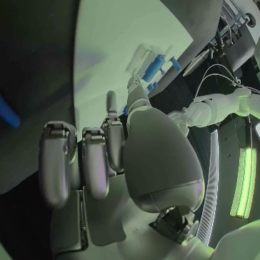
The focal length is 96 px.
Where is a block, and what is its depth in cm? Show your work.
Position in the image: (151, 66)
Opposite edges: (143, 80), (164, 56)
Span in the image = sqrt((164 - 143)^2 + (80 - 56)^2) = 32 px
Actual span ≈ 6.6 cm
Distance from the camera = focal length * actual span / span in the image = 96 * 6.6 / 32 = 19.8 cm
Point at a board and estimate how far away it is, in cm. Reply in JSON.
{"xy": [120, 10], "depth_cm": 7.9}
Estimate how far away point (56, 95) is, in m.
0.114
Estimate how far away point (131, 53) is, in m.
0.156
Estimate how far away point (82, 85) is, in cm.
13.6
